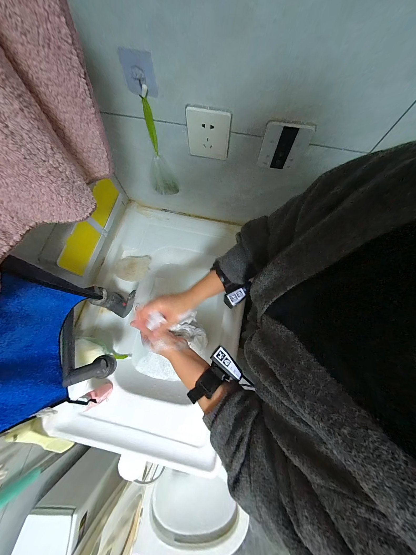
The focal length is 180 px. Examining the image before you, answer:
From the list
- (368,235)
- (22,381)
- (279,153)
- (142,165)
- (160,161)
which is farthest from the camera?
(142,165)

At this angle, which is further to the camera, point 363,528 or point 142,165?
point 142,165

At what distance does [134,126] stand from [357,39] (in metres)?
0.395

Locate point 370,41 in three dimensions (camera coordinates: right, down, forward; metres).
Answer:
(0.213, -0.311, 0.235)

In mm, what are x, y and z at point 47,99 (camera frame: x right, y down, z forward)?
(-176, -194, 195)

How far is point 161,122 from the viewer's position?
37.2 centimetres

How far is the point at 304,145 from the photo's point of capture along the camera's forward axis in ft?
1.147

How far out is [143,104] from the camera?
1.105ft

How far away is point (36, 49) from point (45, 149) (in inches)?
3.34

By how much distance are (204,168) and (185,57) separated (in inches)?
7.72

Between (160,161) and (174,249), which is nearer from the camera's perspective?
(160,161)

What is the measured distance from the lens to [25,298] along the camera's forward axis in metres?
0.270

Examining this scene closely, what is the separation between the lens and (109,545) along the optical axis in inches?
19.38

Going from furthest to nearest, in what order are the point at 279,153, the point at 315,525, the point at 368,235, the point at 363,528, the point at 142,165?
1. the point at 142,165
2. the point at 279,153
3. the point at 368,235
4. the point at 315,525
5. the point at 363,528

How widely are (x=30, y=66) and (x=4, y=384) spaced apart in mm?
385

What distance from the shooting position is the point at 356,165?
8.03 inches

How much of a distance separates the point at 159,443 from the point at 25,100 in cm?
65.8

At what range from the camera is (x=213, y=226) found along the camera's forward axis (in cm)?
66.2

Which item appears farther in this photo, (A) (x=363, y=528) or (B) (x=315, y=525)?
(B) (x=315, y=525)

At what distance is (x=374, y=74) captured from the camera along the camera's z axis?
0.268m

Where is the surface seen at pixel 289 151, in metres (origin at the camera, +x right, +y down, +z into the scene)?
(0.167, -0.259, 0.367)

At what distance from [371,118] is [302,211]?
24.5 centimetres

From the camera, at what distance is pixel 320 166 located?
0.374 metres
